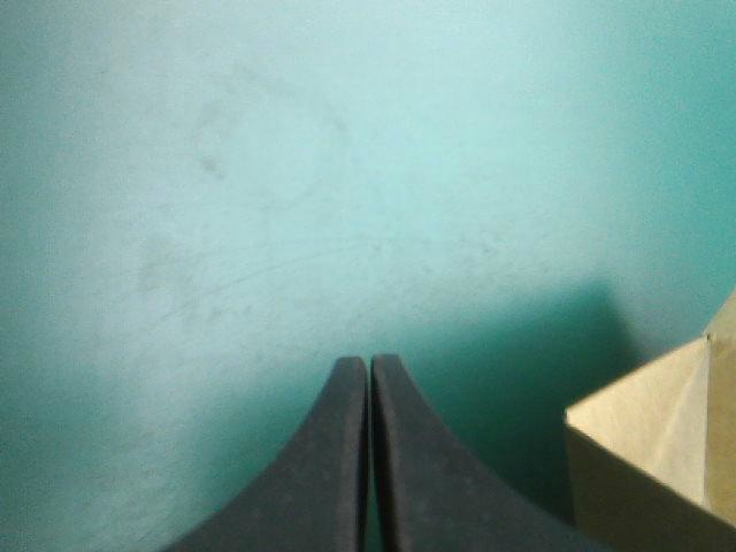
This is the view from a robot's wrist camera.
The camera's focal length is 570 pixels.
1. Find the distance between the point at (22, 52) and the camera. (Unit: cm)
Approximately 28.2 centimetres.
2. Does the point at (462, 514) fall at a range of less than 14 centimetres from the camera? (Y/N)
Y.
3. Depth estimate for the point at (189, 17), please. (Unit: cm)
Approximately 32.6 centimetres.
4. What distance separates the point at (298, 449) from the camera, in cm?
Approximately 8.4 centimetres.
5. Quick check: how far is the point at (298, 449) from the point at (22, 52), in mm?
Approximately 283 millimetres.
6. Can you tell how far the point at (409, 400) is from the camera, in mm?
Approximately 97 millimetres.
